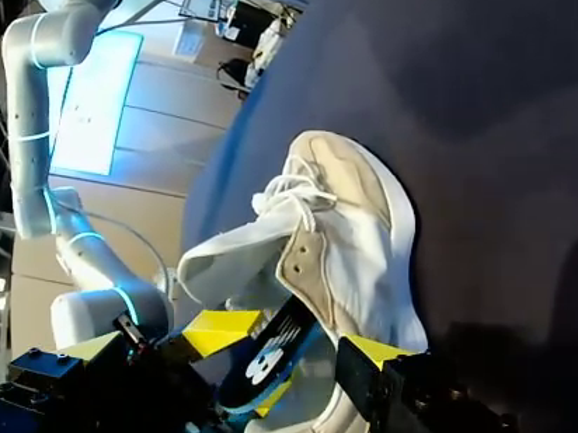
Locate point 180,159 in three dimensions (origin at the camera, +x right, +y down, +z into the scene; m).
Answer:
(-0.884, -0.484, 2.300)

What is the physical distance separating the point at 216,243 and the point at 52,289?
89.72 inches

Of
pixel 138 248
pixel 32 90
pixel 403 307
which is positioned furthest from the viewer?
pixel 138 248

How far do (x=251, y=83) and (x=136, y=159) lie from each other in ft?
3.981

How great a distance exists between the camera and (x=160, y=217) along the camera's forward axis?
2.098 m

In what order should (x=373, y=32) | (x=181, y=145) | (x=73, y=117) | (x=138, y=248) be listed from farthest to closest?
(x=181, y=145)
(x=138, y=248)
(x=73, y=117)
(x=373, y=32)

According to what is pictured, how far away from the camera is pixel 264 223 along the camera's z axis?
0.603 feet

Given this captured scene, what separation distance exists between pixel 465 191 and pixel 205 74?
3013mm

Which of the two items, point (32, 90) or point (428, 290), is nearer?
point (428, 290)

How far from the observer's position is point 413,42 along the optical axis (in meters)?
0.237

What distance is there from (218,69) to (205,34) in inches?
16.60

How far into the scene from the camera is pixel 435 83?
0.215 meters

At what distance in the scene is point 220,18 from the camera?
7.390 feet

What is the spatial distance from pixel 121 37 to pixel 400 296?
228.3 centimetres

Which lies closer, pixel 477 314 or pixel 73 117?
pixel 477 314

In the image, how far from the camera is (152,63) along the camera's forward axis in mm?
2351

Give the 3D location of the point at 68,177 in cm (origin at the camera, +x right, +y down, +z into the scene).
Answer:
(-162.5, -31.7, 175.2)

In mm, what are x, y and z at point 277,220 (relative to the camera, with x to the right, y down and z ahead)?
(-7, 3, 187)

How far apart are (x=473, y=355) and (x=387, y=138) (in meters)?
0.197

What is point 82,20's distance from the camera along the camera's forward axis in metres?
0.355

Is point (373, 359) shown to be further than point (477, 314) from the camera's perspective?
No

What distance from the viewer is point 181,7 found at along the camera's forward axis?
209.6 centimetres

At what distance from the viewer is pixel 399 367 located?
70 mm
